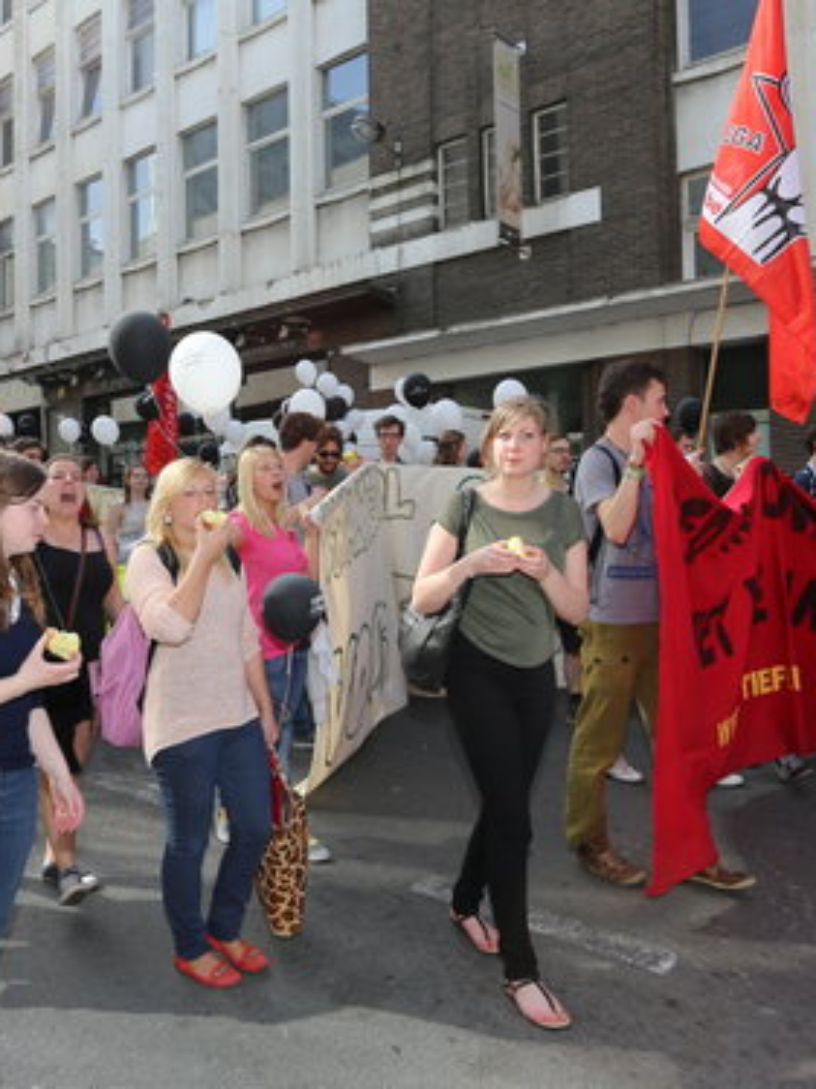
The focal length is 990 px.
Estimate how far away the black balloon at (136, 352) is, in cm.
414.5
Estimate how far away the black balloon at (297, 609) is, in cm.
280.5
